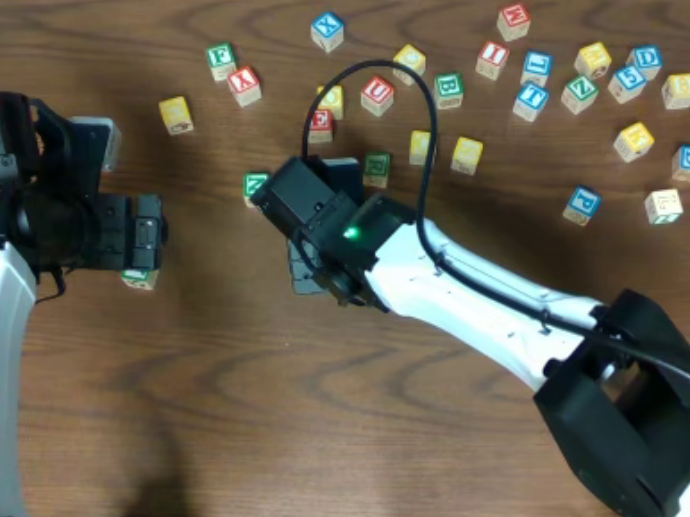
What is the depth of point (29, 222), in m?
0.532
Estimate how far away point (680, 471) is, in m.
0.490
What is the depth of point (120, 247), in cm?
69.0
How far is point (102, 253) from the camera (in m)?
0.692
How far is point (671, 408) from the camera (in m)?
0.498
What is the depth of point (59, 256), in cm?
64.4
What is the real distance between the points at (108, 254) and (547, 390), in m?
0.399
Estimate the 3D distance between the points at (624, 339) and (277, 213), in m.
0.311
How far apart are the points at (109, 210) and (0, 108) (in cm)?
13.3
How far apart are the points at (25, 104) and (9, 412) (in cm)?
24.9
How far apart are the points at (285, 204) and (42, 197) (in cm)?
19.3
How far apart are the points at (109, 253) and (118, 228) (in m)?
0.023
